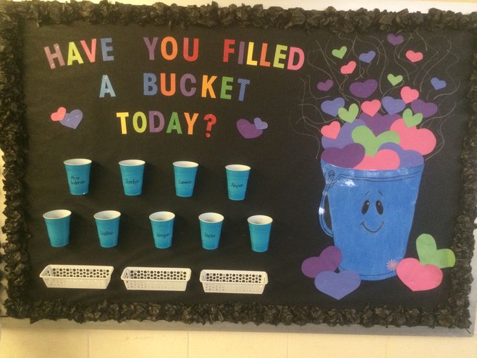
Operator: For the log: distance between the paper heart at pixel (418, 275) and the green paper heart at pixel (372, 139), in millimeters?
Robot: 491 millimeters
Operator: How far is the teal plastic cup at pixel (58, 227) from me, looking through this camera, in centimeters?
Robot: 173.5 centimeters
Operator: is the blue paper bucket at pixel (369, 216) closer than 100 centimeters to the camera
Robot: Nope
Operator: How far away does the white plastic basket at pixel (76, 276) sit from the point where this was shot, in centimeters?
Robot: 179.7 centimeters
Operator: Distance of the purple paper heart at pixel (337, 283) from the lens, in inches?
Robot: 71.3 inches
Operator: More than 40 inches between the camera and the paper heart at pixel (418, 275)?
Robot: Yep
